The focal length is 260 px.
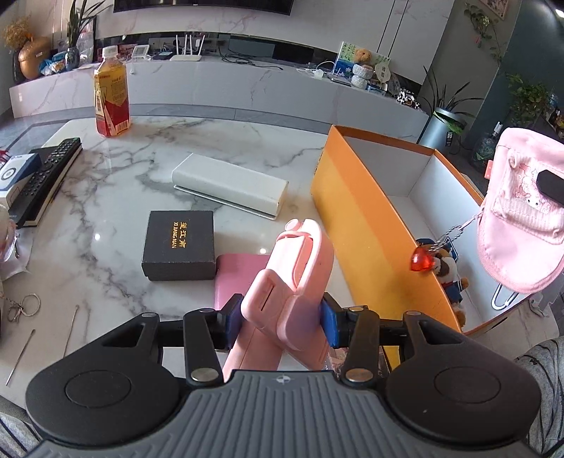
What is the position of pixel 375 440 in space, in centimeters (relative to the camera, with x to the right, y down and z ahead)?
(1.9, 4.1, 3.9)

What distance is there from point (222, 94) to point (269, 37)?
524 mm

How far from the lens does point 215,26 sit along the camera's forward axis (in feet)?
4.17

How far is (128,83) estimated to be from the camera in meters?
1.26

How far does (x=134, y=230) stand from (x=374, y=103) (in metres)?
1.74

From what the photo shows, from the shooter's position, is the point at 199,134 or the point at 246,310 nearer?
the point at 246,310

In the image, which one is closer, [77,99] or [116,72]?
[116,72]

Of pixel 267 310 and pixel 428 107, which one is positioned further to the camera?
pixel 428 107

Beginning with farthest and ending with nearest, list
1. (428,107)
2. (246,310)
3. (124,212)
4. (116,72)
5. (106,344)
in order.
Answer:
1. (428,107)
2. (116,72)
3. (124,212)
4. (246,310)
5. (106,344)

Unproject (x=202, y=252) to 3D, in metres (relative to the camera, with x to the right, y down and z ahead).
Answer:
(-0.075, 0.016, 0.242)

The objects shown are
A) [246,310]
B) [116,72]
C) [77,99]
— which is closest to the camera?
[246,310]

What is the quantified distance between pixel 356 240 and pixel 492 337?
276 millimetres

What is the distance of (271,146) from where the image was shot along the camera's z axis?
1.550ft

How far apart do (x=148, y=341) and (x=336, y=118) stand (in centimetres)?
180.2

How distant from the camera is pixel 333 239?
325 millimetres

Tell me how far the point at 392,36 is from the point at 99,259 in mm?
2066

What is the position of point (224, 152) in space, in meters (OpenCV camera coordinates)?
(-0.099, -0.142, 0.428)

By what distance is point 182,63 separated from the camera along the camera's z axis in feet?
4.09

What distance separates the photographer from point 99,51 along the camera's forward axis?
1.16 metres

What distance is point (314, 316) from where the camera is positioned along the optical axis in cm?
12.7

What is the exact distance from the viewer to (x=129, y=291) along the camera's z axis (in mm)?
229

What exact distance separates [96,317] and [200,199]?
0.663 feet

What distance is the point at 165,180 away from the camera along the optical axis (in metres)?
0.35
